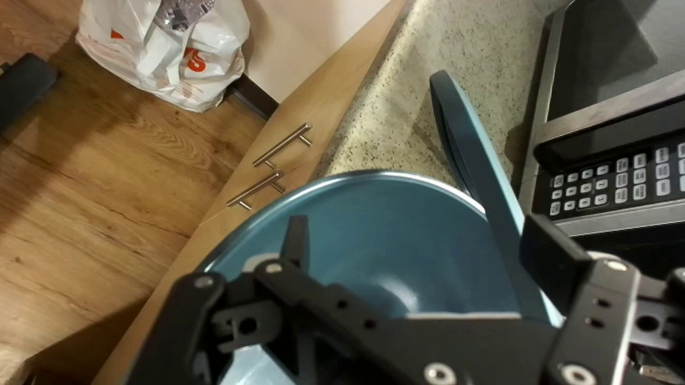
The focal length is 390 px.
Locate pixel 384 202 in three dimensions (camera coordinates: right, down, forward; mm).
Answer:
(22, 5, 219)

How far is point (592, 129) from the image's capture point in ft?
1.29

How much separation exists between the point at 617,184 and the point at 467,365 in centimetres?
37.6

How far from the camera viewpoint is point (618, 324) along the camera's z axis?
8.5 centimetres

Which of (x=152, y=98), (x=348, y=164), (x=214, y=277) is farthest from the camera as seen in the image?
(x=152, y=98)

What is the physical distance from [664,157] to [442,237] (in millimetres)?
262

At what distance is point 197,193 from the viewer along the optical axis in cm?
86.7

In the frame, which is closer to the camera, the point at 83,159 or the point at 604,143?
the point at 604,143

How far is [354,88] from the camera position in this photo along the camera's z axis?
44.0 centimetres

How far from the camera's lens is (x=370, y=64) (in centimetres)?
44.6

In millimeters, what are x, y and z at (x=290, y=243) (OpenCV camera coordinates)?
(-18, 17, 132)

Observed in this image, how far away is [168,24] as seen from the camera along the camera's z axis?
29.38 inches

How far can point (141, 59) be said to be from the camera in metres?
0.76

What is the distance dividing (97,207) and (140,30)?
34.1 centimetres

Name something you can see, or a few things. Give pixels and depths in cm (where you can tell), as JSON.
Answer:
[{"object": "lid", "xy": [490, 182]}, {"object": "bowl", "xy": [368, 214], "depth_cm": 21.9}]

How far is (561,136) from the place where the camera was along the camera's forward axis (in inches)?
16.33

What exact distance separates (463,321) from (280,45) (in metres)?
0.95

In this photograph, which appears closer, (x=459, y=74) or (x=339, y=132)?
(x=339, y=132)
